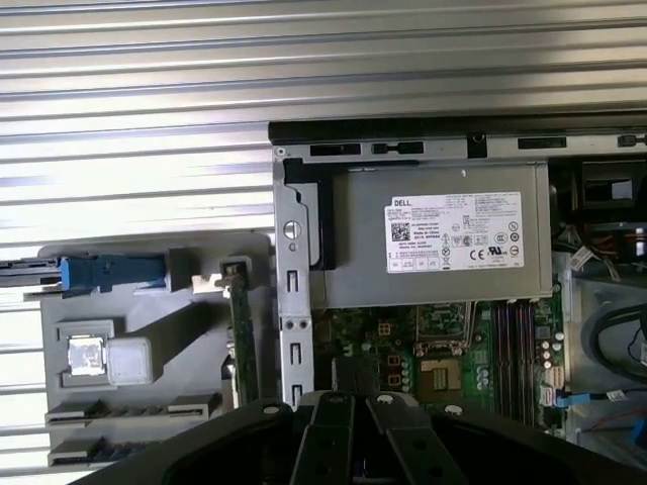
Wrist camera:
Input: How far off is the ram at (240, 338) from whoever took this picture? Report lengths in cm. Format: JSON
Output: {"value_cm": 30.5}
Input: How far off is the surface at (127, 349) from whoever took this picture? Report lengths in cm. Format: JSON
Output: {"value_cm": 23.5}
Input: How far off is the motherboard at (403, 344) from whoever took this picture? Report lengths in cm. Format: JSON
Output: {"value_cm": 36.7}
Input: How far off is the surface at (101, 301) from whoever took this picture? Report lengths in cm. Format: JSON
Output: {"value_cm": 37.0}
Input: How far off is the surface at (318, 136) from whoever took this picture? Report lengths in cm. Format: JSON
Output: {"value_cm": 21.2}
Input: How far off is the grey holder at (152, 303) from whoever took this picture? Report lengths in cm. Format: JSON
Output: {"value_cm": 37.1}
